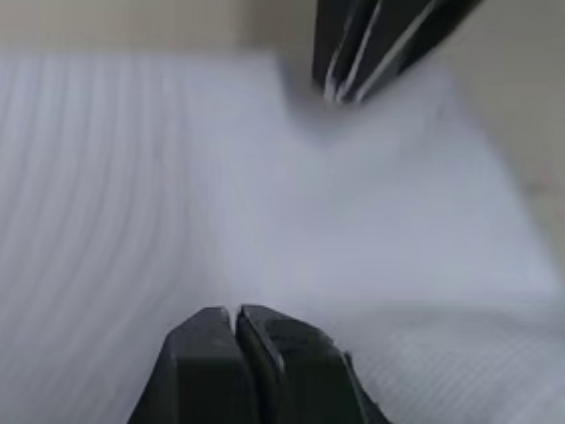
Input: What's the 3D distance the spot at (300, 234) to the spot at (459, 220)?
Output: ~2.5 cm.
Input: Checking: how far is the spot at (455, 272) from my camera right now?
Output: ~11.7 cm.
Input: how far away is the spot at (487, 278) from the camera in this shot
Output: ~11.7 cm.
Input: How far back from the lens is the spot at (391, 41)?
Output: ~11.8 cm.
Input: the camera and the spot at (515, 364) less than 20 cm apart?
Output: Yep.
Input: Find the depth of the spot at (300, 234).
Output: ~11.6 cm.
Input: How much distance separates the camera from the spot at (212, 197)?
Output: ~11.7 cm.
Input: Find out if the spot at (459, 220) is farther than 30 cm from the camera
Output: Nope.
